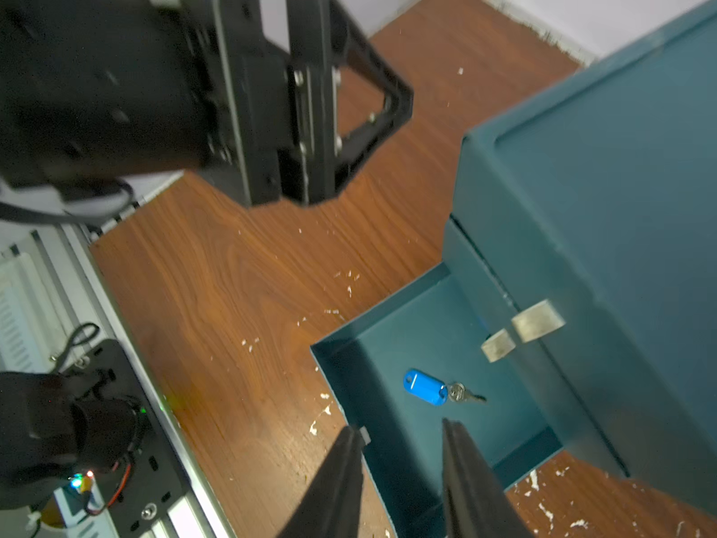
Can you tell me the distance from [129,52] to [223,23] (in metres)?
0.034

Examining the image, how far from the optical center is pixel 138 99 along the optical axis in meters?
0.109

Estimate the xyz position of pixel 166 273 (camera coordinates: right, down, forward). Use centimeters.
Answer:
(-26.0, 0.6, 43.8)

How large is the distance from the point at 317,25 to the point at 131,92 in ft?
0.222

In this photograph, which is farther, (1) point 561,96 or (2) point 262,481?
(2) point 262,481

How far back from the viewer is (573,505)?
275 millimetres

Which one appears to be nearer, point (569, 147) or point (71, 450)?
point (569, 147)

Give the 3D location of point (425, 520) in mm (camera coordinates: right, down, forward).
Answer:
(66, 228, 286)

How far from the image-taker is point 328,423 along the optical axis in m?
0.338

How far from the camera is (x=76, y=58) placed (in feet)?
0.325

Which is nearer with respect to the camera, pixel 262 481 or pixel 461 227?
pixel 461 227

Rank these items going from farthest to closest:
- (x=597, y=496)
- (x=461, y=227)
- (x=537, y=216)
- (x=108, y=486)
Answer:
1. (x=108, y=486)
2. (x=597, y=496)
3. (x=461, y=227)
4. (x=537, y=216)

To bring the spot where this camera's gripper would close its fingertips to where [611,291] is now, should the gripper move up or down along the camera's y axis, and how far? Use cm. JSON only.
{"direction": "up", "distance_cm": 4.2}

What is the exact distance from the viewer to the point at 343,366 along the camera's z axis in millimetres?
352

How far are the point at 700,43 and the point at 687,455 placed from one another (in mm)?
216

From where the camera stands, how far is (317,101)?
0.122m

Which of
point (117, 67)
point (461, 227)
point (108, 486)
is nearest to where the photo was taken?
point (117, 67)

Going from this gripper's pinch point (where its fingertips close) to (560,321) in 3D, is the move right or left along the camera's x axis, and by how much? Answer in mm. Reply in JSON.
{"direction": "right", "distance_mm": 98}

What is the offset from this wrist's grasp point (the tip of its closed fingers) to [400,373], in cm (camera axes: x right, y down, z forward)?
(3.6, 5.9, 24.5)

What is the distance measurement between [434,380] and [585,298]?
0.728 ft

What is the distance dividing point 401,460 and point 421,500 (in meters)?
0.038

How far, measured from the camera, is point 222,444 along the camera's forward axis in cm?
34.7

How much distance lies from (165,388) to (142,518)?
0.392ft

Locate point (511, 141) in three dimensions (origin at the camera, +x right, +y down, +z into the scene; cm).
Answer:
(8.5, -6.5, 15.9)

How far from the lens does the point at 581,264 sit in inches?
5.08

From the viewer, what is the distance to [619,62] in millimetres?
163

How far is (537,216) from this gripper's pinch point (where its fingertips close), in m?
0.114
